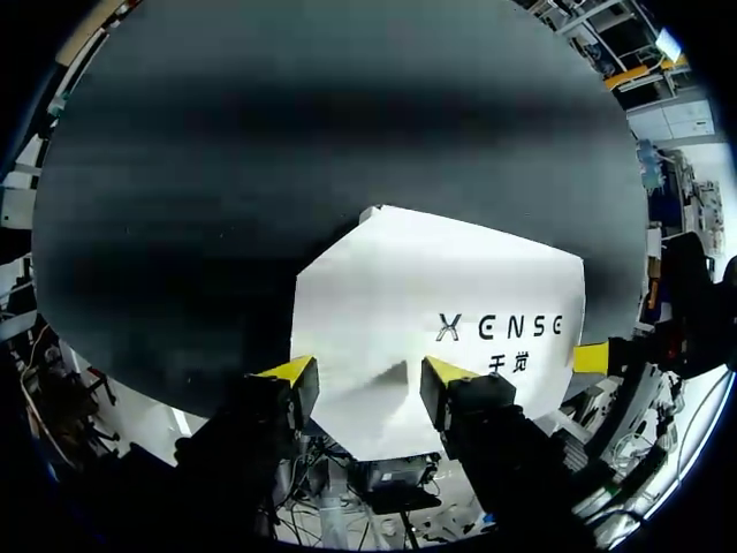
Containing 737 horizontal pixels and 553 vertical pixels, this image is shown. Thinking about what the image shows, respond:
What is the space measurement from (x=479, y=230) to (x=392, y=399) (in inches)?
4.30

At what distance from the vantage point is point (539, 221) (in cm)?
18.7

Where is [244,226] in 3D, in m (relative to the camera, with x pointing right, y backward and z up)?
(-0.083, -0.144, 0.029)

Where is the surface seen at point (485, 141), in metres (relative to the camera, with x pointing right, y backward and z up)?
(0.098, -0.170, 0.111)

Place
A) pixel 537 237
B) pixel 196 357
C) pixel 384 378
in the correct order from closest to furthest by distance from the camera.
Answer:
pixel 384 378
pixel 196 357
pixel 537 237

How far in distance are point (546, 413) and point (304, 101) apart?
32.1cm

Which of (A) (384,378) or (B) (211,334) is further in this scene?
(B) (211,334)

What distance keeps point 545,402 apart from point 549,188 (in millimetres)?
205

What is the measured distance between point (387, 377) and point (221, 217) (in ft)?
0.477

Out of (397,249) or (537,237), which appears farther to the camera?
(537,237)

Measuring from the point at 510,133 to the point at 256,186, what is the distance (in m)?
0.222

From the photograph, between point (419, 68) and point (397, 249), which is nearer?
point (397, 249)

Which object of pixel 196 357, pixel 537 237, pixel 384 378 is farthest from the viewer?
pixel 537 237

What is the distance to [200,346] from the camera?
144 mm

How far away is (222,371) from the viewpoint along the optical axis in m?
0.148

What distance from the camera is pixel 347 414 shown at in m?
0.123

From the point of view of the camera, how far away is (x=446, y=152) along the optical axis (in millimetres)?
164

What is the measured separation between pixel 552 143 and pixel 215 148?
1.055 feet

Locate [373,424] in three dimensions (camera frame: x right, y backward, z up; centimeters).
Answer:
(0.2, -12.3, -9.1)

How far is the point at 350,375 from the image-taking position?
122 millimetres

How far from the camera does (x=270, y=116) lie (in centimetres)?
13.8

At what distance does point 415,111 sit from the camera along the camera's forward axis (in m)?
0.157

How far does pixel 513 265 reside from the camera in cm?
13.8
